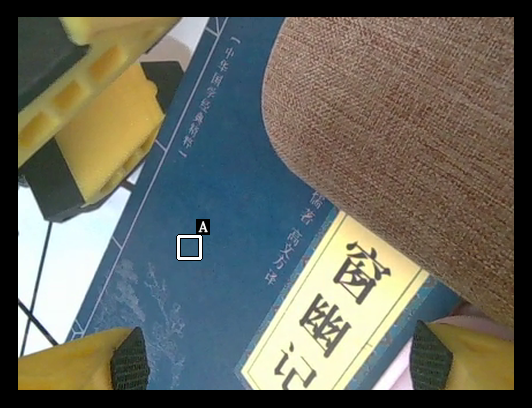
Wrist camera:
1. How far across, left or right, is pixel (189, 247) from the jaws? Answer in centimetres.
3.2 to the left
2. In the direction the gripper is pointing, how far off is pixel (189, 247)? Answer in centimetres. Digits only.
7.3
